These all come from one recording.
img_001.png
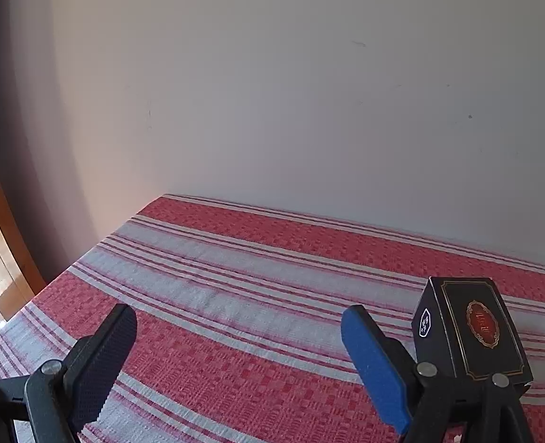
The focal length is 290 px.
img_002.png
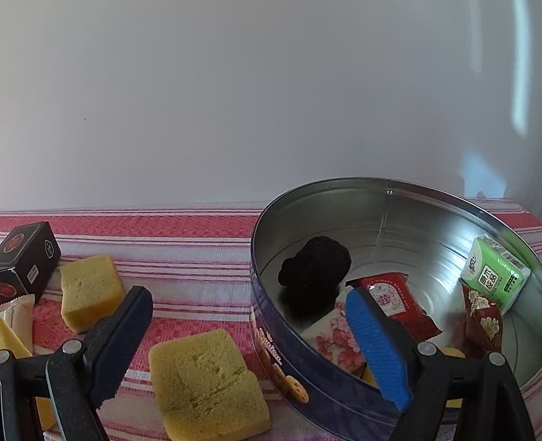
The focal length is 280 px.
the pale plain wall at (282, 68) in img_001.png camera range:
0.263 m
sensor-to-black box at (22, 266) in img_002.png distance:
0.170 m
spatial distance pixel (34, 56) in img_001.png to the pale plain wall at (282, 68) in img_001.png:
0.464 m
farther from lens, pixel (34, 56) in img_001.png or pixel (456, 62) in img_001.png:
Pixel (34, 56) in img_001.png
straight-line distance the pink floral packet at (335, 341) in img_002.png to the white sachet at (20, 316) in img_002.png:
0.244 m
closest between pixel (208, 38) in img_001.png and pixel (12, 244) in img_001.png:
Pixel (208, 38) in img_001.png
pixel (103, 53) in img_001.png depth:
0.302 m
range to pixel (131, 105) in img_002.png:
0.301 m
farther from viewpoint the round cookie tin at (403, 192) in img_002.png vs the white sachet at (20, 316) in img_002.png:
The round cookie tin
